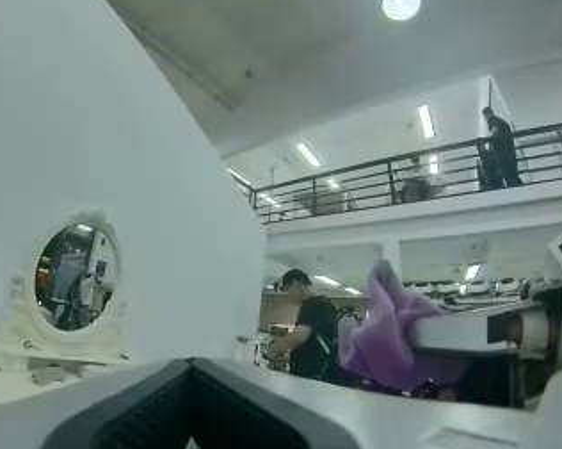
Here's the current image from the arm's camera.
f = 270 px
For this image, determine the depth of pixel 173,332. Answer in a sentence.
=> The depth of pixel 173,332 is 156 cm.
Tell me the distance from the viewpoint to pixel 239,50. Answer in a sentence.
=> Looking through the camera, pixel 239,50 is about 449 cm away.
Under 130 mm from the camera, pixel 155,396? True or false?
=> true
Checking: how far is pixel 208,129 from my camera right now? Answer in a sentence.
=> The range from the camera to pixel 208,129 is 572 cm.
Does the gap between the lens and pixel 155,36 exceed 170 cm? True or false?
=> true
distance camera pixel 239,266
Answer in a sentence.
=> Looking through the camera, pixel 239,266 is about 232 cm away.
